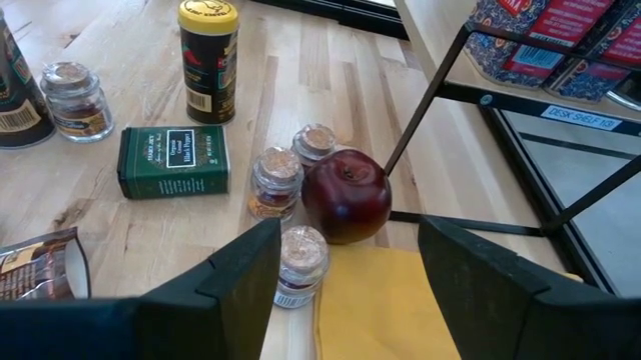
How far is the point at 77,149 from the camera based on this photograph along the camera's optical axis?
27.7 cm

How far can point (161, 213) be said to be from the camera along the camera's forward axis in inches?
10.14

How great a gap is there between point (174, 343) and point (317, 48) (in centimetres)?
49.1

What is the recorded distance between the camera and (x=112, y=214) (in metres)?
0.25

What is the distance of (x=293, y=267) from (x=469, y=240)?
13.2cm

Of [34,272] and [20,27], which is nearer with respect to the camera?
[34,272]

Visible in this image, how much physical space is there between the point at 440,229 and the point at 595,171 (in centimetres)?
237.6

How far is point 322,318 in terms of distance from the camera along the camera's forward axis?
22.7cm

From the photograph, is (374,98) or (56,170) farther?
(374,98)

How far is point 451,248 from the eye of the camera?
0.08 metres

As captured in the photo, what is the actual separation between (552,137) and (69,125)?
7.865 feet

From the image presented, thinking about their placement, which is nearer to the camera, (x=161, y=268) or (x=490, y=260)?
(x=490, y=260)

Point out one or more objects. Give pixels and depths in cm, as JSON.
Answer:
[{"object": "tan-yellow board", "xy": [381, 310], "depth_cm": 24.1}, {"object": "dark red knob", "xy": [346, 195], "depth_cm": 22.6}, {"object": "green tin", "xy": [172, 158], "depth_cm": 25.5}]

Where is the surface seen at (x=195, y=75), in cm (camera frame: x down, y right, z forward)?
(-9.2, -11.1, 29.0)

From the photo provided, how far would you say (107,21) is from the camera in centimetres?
40.9

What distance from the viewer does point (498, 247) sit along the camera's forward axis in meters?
0.08

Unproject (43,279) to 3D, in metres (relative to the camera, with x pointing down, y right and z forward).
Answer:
(0.059, -0.160, 0.187)

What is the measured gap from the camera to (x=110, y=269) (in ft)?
0.73
